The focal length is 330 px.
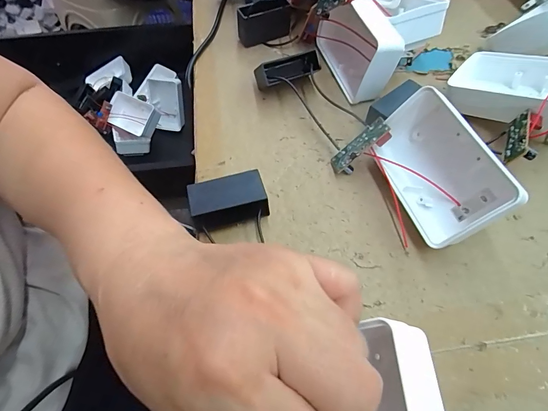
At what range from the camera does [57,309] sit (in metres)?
0.27

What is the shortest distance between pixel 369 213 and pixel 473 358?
99 millimetres

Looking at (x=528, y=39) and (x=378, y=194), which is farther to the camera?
(x=528, y=39)

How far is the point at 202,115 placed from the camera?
0.880 feet

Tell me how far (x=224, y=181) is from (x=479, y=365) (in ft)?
0.59

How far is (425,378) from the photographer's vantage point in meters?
0.13

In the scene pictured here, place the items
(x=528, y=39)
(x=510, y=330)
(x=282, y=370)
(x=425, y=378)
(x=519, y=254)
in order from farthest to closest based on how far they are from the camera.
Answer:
(x=528, y=39) > (x=519, y=254) > (x=510, y=330) > (x=425, y=378) > (x=282, y=370)

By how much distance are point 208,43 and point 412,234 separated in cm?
25.4

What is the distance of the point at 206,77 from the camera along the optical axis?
296 mm

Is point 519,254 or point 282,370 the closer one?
point 282,370

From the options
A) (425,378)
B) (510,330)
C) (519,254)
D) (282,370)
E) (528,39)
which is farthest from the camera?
(528,39)

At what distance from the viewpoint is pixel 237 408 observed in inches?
3.59

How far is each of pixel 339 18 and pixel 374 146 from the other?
0.12m

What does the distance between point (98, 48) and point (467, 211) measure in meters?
0.71

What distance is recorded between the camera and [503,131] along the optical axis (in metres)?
0.24

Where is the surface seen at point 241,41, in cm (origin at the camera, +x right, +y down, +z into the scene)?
(-3.1, -15.8, 31.7)

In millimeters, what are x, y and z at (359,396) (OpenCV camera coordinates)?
(26, 58, 100)

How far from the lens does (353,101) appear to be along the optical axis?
0.27 meters

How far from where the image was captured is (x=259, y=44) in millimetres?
317

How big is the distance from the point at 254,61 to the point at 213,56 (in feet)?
0.13

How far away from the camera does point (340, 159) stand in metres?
0.24

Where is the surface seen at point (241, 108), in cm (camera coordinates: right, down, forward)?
(-2.7, -8.1, 27.5)

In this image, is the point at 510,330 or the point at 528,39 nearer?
the point at 510,330
